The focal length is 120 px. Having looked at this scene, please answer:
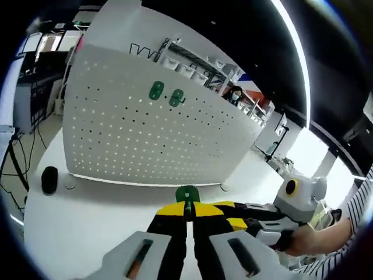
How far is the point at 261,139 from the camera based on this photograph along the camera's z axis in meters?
4.637

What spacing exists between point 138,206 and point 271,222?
0.350 metres

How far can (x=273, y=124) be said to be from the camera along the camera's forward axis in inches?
173.41

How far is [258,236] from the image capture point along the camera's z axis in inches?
3.71

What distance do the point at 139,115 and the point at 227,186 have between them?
588 mm

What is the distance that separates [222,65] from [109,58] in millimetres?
2817

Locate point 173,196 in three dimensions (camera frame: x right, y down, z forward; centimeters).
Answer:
(-5.3, 19.5, 42.8)

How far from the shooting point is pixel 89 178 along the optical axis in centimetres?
29.7

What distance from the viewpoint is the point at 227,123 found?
0.394 metres

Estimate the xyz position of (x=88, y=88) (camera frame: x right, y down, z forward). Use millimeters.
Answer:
(-211, -119, 177)

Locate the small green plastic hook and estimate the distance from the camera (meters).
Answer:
(187,193), 0.120 meters

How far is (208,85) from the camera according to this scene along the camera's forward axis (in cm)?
292.9

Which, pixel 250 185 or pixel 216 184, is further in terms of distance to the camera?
pixel 250 185

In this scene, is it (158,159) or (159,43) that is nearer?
(158,159)

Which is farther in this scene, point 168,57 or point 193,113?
point 168,57

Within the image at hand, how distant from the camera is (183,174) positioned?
456 mm

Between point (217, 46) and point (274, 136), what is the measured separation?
4.127 m

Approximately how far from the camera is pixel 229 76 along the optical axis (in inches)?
91.82
